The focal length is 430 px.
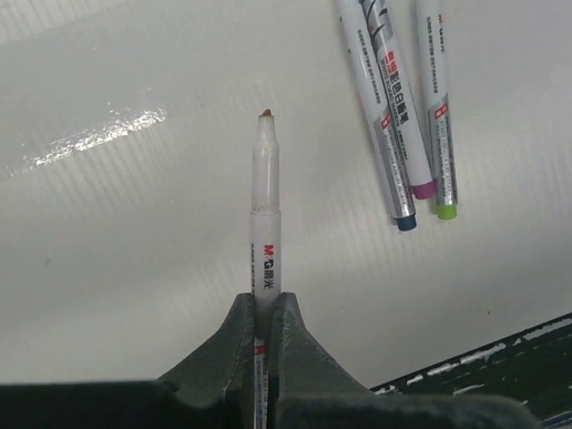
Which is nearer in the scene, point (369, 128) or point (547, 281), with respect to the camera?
point (369, 128)

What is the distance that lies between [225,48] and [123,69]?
0.043 meters

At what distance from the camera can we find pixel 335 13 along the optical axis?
180mm

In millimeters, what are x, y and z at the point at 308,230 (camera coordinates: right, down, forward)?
(11, 7, 202)

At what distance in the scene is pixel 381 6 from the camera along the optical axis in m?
0.177

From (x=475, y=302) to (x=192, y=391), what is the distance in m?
0.189

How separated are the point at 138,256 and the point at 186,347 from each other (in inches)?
2.04

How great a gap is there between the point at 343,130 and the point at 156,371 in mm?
148

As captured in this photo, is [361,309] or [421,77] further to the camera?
[361,309]

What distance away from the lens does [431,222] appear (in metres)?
0.207

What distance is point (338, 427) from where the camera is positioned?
31 millimetres

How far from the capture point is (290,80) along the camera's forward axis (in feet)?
0.608

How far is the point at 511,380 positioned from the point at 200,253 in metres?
0.184

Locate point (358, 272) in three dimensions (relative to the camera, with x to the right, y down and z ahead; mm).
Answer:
(36, 28, 210)

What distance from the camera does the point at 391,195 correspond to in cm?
19.6

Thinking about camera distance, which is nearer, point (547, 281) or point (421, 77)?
point (421, 77)

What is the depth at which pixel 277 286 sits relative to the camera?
137mm

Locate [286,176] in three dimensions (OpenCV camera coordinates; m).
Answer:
(0.000, -0.017, 0.195)

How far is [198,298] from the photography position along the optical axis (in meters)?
0.205

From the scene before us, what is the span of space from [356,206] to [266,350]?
0.105 meters

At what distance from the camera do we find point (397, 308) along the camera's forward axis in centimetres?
21.6
